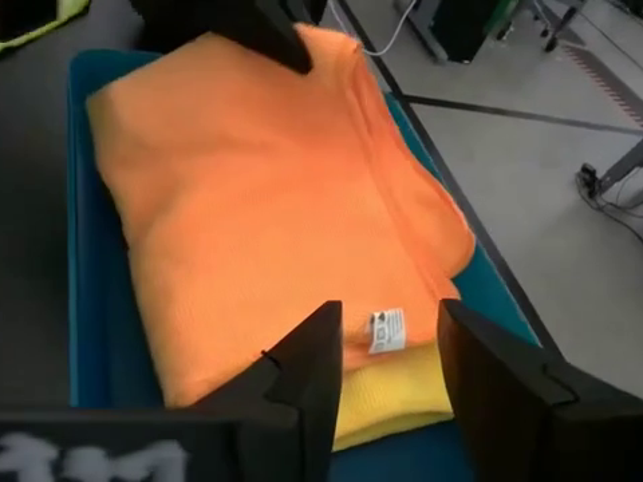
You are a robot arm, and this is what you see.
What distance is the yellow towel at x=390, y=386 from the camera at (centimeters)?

Around 20.1 centimeters.

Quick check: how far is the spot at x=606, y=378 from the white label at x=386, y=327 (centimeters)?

Around 170.3 centimeters.

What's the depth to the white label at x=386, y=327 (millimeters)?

Around 209 millimeters.

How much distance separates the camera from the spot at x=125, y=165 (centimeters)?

Around 21.6 centimeters.

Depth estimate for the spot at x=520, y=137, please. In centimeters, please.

Around 236.3 centimeters.

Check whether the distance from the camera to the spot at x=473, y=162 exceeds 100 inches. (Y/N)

N.

